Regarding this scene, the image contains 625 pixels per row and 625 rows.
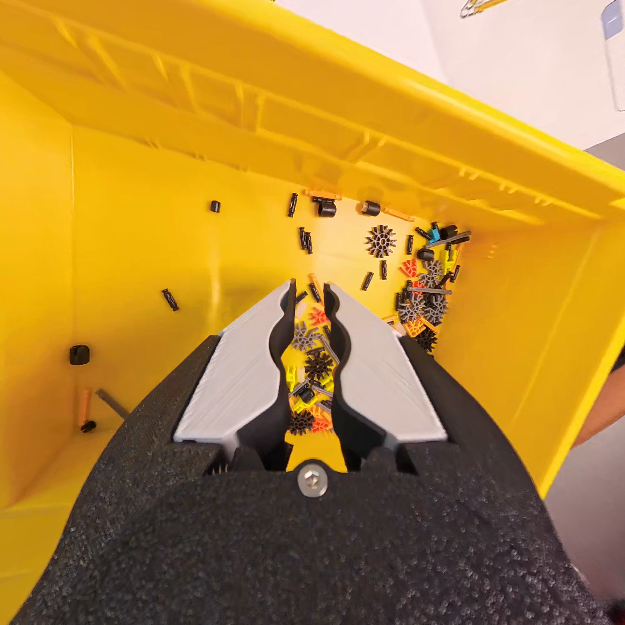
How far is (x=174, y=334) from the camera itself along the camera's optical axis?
0.566ft

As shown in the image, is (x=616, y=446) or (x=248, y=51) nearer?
(x=248, y=51)

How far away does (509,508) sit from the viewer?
52mm

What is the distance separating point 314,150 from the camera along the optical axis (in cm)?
11.8

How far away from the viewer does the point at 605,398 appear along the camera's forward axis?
0.24 metres

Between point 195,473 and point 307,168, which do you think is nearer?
point 195,473

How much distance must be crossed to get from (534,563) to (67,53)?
0.567 ft

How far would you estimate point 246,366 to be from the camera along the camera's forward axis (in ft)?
0.28

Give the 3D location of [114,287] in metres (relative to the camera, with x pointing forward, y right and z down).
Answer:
(0.157, -0.118, -0.015)

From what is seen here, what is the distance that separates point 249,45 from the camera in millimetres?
68

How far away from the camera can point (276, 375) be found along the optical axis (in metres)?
0.08

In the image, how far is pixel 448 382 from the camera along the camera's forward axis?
79 millimetres

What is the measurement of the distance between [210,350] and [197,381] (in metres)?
0.01

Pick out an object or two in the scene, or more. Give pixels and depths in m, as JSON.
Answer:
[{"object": "yellow bin", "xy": [169, 202], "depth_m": 0.152}]

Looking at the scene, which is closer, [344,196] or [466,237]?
[344,196]

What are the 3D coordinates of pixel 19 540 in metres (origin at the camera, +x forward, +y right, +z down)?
(0.121, -0.135, 0.105)

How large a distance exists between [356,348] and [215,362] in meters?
0.05

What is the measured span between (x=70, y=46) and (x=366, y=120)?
93mm
